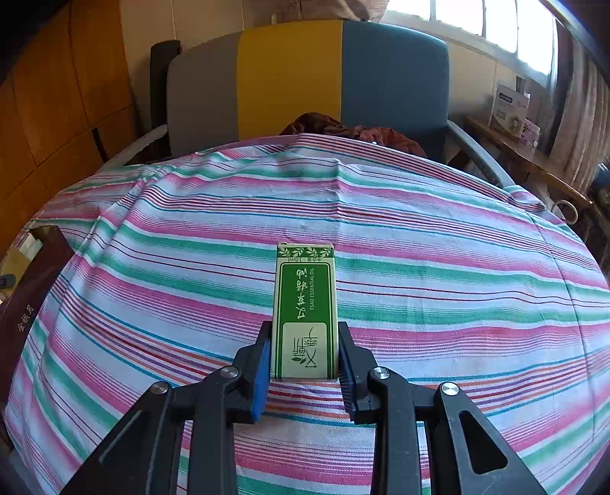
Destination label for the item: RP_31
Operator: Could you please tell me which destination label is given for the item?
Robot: RP_31
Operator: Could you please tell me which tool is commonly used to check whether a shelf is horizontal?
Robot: A spirit level.
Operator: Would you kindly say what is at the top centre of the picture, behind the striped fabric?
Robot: It is a padded backrest with grey, yellow and blue sections.
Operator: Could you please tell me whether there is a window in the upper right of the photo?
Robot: Yes, there is.
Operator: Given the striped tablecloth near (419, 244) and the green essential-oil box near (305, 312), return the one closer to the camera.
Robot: the green essential-oil box
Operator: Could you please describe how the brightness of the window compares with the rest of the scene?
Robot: The window is very bright and looks washed out compared with the dimmer room around it.
